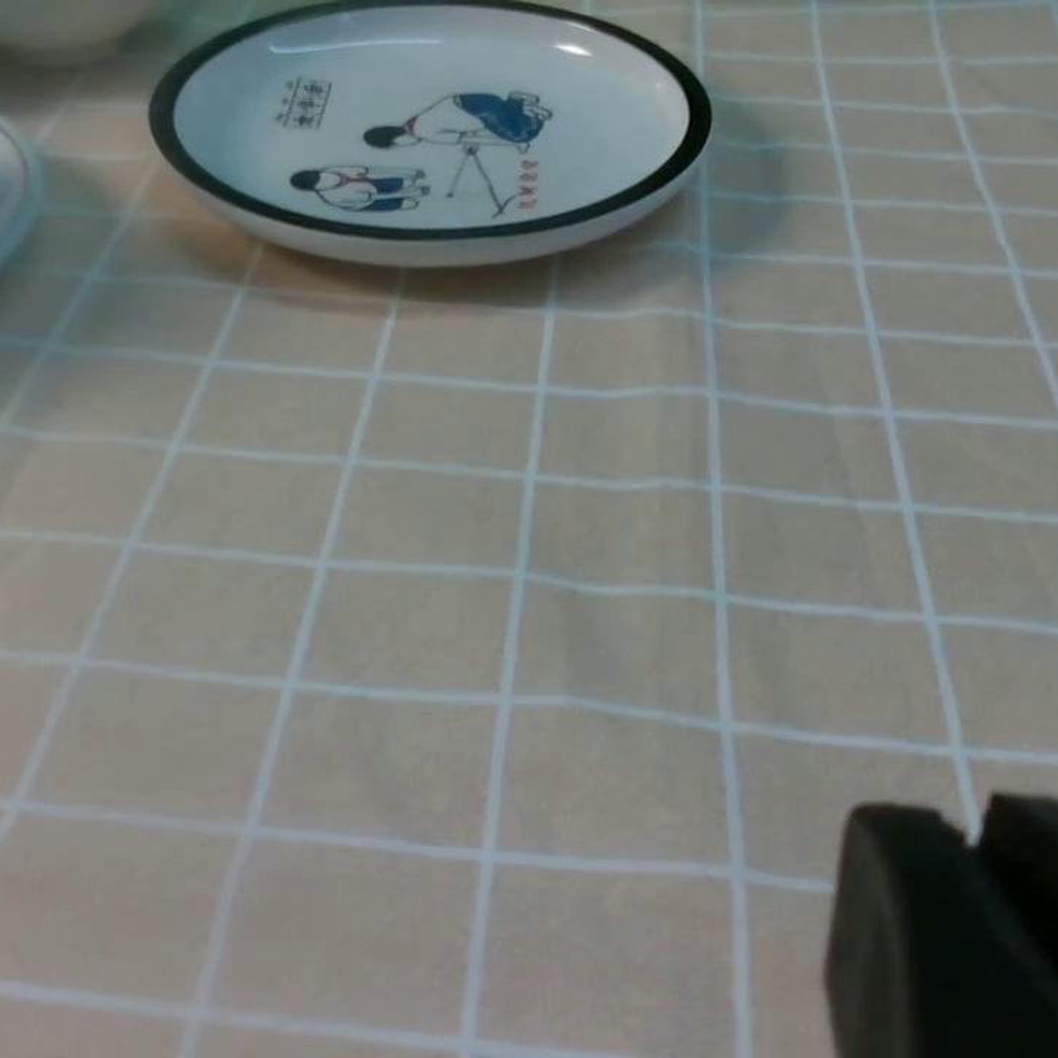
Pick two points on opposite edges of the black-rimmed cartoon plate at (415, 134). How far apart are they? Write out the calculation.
Physical size ~ 18.5 cm
Opposite edges: (153, 133), (709, 133)
Size in pixels = 709 - 153 = 556 px
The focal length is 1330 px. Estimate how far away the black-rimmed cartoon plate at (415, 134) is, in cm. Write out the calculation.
Depth = focal length * physical size / size in pixels = 1330 * 18.5 / 556 = 44.3 cm
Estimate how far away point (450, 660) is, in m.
0.30
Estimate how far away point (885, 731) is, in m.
0.29
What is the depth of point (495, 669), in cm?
30.4
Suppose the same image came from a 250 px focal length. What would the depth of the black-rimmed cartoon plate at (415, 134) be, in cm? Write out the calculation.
Depth = focal length * physical size / size in pixels = 250 * 18.5 / 556 = 8.3 cm
